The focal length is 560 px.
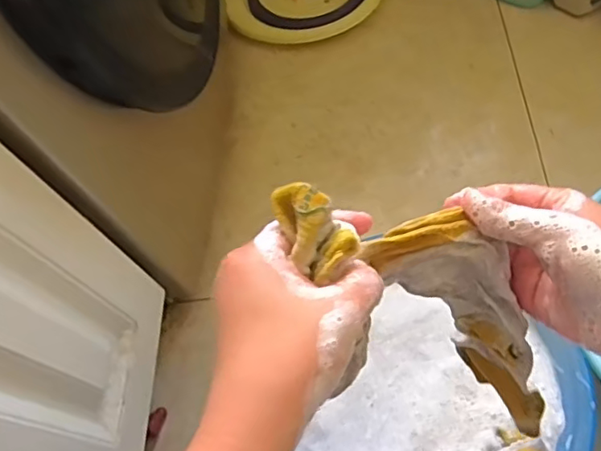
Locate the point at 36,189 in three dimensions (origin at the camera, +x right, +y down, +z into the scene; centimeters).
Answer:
(-20.6, -3.2, 50.8)

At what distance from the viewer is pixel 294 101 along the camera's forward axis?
0.98 m

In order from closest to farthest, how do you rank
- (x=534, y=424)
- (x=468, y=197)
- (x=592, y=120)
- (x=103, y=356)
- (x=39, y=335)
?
(x=468, y=197) → (x=534, y=424) → (x=39, y=335) → (x=103, y=356) → (x=592, y=120)

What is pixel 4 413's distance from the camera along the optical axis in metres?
0.46

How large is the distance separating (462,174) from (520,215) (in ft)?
1.98

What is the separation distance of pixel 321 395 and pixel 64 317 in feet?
1.21

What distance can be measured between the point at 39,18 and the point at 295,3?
2.318 feet

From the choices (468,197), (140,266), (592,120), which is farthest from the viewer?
(592,120)

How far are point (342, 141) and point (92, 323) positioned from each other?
48.9 centimetres

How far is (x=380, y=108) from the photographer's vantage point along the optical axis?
94.7 cm

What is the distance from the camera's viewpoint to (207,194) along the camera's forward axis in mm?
884

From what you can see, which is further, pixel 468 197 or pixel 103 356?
pixel 103 356

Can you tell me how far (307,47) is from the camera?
3.378 ft

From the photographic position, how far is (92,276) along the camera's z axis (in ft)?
1.90

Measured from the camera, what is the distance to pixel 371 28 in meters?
1.02

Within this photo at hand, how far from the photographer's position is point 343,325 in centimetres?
25.2

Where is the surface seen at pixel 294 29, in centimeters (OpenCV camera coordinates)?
(-0.6, -37.3, 105.5)

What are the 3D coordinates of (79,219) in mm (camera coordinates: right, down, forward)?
(-193, -9, 564)

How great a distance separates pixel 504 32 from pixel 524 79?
12.0 cm

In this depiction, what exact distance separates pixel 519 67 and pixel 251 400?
875mm

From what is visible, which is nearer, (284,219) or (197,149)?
(284,219)

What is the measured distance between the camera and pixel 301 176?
0.89 m

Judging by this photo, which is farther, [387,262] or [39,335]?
[39,335]
